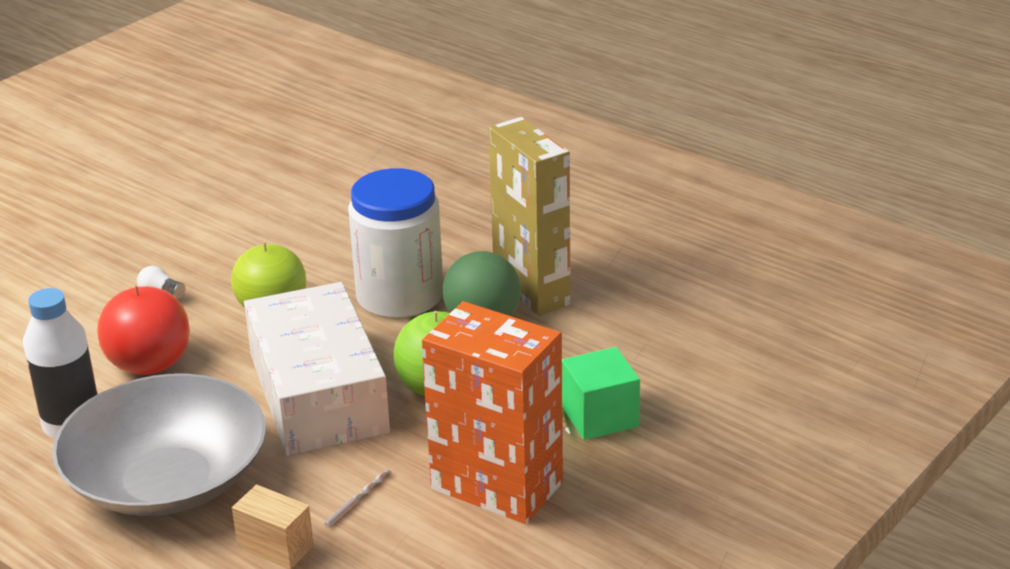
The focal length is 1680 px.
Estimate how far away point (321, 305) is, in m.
1.535
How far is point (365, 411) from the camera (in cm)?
145.5
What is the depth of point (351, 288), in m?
1.673
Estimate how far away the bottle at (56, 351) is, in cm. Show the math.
Physical size ≈ 11.5 cm
Endpoints: (44, 289), (69, 415)
Size in the image = √((69 - 44)² + (415 - 289)²) = 128 px
Distance from the camera = focal length × physical size / size in the image = 1680 × 11.5 / 128 = 150.9 cm
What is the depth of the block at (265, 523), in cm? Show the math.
Physical size ≈ 7.0 cm
Endpoints: (232, 510), (313, 543)
Size in the image = √((313 - 232)² + (543 - 510)²) = 87 px
Distance from the camera = focal length × physical size / size in the image = 1680 × 7.0 / 87 = 135.2 cm
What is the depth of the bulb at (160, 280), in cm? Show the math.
Physical size ≈ 4.8 cm
Endpoints: (139, 274), (184, 288)
Size in the image = √((184 - 139)² + (288 - 274)²) = 47 px
Distance from the camera = focal length × physical size / size in the image = 1680 × 4.8 / 47 = 171.6 cm
